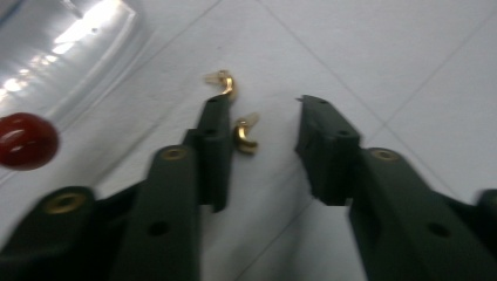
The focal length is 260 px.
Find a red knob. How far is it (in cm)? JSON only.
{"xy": [27, 141], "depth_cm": 7.1}
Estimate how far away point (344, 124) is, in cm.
8.0
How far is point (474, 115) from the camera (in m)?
0.115
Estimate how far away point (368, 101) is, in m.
0.114
